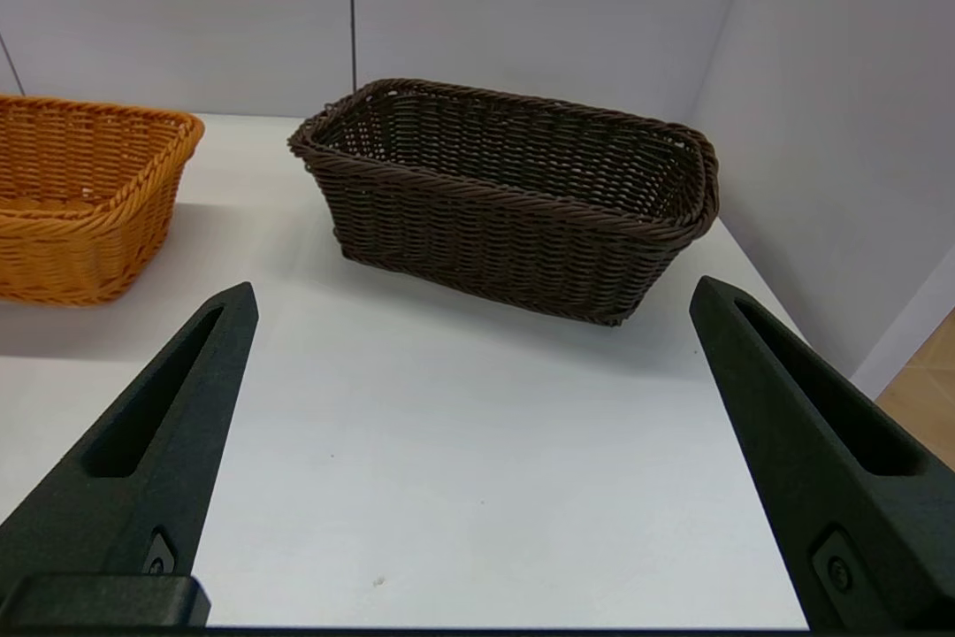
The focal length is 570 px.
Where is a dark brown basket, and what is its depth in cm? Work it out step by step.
Location: (508, 222)
Opposite edges: (296, 157), (701, 236)
Span in the image = √((701 - 296)² + (236 - 157)²) = 413 px
Physical span ≈ 26.2 cm
Distance from the camera = focal length × physical span / span in the image = 570 × 26.2 / 413 = 36.2 cm
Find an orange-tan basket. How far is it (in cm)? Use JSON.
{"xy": [12, 247], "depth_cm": 36.6}
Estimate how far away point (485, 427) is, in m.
0.33
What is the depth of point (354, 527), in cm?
28.2
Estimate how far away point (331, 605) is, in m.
0.25
